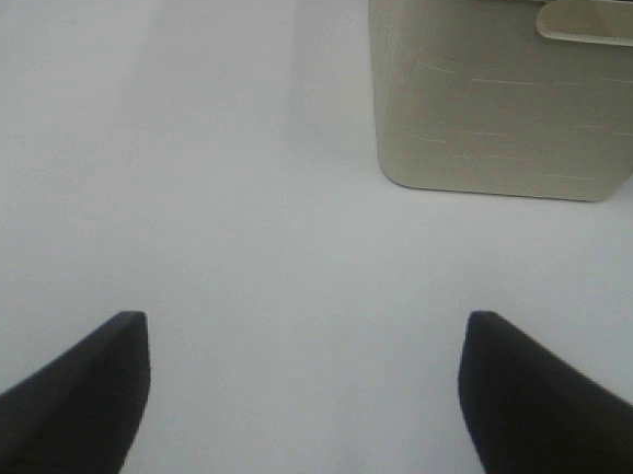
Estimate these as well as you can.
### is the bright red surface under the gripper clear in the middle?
It's clear, but pale grey-white, not red

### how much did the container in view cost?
Can't tell its price from a photo.

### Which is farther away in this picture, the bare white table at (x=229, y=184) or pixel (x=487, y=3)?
The bare white table at (x=229, y=184)

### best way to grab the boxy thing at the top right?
By the protruding lip near its top

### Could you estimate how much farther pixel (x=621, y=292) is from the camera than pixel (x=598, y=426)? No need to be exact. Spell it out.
Two hundred ninety-seven millimetres

